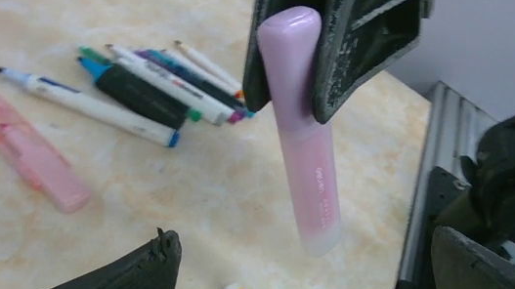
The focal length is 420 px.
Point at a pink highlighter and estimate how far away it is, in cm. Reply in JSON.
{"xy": [288, 29], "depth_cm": 14.0}
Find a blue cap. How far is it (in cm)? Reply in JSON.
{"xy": [96, 68], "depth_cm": 34.7}
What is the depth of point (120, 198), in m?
0.30
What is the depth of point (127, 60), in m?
0.37
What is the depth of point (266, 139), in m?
0.41
